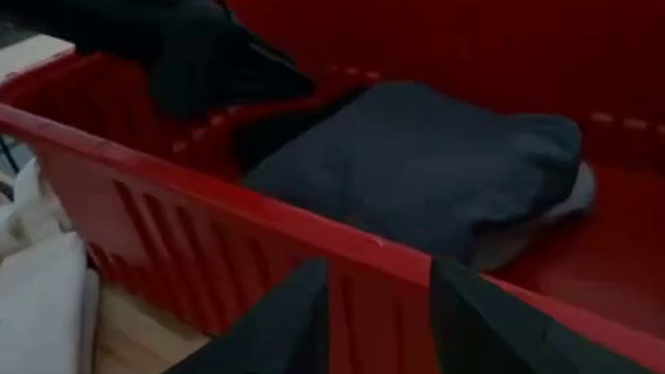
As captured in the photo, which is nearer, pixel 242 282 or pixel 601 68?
pixel 242 282

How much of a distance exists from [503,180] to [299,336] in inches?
13.34

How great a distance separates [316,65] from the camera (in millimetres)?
690

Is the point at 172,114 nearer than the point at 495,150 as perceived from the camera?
Yes

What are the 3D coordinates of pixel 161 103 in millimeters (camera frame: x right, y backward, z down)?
(-91, -264, -44)

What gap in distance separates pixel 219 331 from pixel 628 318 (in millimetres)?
343

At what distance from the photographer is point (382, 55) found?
0.635 m

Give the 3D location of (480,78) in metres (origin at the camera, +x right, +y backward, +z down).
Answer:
(0.171, -0.574, -0.125)

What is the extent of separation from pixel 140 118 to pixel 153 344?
229mm

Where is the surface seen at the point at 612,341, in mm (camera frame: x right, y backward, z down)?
(92, -161, 51)

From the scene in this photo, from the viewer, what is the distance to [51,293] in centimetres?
50.8

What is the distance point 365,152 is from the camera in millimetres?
502

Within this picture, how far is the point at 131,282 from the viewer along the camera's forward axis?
0.474 metres

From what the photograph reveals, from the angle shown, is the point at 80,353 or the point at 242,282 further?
the point at 80,353

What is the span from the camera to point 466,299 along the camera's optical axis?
83 mm

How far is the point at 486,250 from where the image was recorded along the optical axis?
417 millimetres

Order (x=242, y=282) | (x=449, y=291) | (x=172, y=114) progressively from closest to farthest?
(x=449, y=291) → (x=172, y=114) → (x=242, y=282)

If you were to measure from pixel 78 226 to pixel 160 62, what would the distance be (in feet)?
0.882

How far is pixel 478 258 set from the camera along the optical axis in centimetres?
41.3

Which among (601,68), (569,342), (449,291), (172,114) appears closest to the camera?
(569,342)

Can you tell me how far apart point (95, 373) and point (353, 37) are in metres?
0.482

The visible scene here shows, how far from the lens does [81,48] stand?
0.988 feet

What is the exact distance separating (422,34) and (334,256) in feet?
1.437
